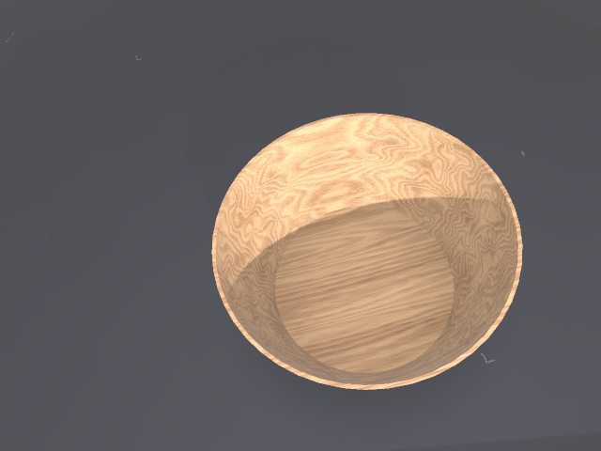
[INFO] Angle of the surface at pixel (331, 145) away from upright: 13°
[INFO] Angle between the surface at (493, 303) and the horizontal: 77°
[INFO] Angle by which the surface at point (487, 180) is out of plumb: 9°
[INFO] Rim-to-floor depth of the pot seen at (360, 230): 0.070 metres
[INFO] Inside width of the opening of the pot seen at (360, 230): 0.147 metres
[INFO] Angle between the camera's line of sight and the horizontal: 61°
